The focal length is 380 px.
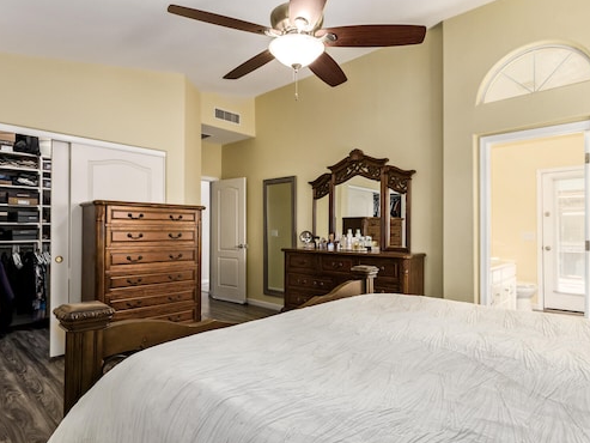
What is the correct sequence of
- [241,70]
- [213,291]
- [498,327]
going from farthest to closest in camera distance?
[213,291] > [241,70] > [498,327]

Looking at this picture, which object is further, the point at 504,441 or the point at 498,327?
the point at 498,327

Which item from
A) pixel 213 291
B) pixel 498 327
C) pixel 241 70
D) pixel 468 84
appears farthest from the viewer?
pixel 213 291

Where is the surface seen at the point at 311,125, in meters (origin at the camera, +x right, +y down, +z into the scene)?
(0.21, -1.24, 4.96)

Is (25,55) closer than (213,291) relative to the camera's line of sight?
Yes

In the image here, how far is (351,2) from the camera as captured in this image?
3.04 meters

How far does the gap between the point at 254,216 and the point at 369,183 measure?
2029mm

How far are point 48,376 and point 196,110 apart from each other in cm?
325

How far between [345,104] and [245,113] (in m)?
1.68

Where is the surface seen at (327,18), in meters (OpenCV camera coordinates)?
(0.27, -1.70, 3.23)

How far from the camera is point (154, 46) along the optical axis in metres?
3.47

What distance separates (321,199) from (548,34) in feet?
8.95

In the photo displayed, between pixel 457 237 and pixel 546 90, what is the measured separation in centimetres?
136

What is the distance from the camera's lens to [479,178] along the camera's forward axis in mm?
3402

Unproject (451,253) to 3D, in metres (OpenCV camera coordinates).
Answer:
(1.44, 0.29, 3.53)

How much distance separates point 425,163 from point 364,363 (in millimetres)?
3191

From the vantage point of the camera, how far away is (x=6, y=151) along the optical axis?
4353 mm

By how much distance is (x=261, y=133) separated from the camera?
5.65 meters

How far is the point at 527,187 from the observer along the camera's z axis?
17.4 ft

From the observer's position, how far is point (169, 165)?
14.1ft

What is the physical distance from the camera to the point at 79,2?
2.63 m

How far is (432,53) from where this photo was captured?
12.6ft
